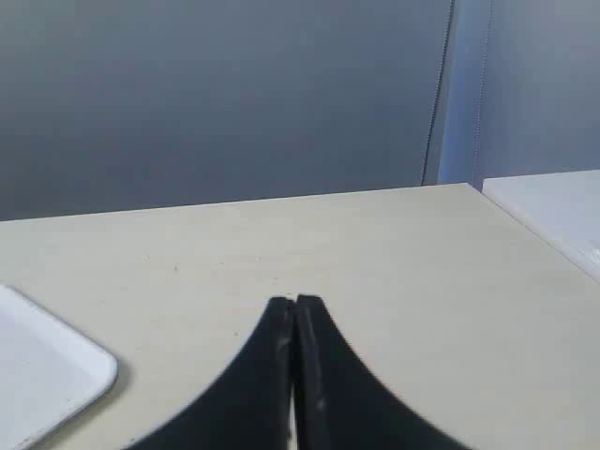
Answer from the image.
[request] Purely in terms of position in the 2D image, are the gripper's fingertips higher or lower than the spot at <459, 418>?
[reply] Higher.
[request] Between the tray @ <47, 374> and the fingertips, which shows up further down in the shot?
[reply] The tray @ <47, 374>.
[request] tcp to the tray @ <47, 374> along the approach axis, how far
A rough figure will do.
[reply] Around 22 cm.
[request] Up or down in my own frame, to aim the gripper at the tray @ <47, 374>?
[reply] Down.
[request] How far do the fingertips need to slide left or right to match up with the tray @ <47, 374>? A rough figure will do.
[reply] Left by 21 cm.
